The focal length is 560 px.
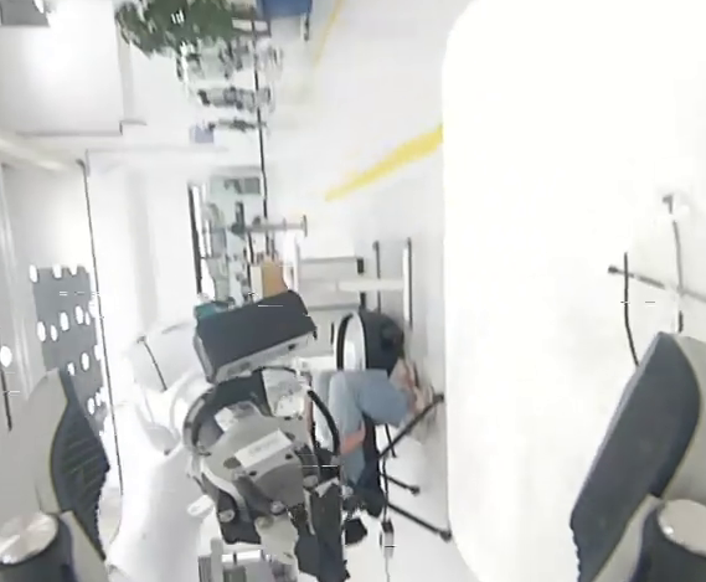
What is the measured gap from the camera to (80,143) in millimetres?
6462

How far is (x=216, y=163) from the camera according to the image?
683.4cm

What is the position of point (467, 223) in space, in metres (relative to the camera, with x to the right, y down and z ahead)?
(0.117, -0.066, 0.581)

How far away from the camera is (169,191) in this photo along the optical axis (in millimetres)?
6730

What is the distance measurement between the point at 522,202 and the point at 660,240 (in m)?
0.163

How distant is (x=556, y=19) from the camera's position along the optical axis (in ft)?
1.355

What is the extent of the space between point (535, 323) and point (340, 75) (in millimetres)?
4409

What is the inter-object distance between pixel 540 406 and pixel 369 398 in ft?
7.337

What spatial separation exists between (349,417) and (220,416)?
2.235 m

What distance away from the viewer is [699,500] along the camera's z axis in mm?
76

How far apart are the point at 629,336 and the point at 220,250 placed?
21.728 feet

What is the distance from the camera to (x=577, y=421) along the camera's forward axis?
0.386 meters

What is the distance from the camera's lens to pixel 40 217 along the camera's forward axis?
6.448m

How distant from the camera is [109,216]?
6.610 meters

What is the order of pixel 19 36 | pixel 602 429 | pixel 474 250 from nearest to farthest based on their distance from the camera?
pixel 602 429
pixel 474 250
pixel 19 36

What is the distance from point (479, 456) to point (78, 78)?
22.993 feet

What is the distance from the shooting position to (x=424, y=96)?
106.02 inches

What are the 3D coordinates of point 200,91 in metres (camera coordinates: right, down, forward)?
(-1.746, -2.237, 6.447)

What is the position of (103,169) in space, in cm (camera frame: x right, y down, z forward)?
(-293.3, -139.0, 654.6)

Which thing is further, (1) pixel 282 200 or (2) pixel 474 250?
(1) pixel 282 200

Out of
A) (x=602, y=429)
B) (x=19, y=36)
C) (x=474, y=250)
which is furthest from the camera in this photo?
(x=19, y=36)

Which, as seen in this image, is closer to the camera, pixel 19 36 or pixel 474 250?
pixel 474 250

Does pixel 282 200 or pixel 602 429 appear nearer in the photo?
pixel 602 429
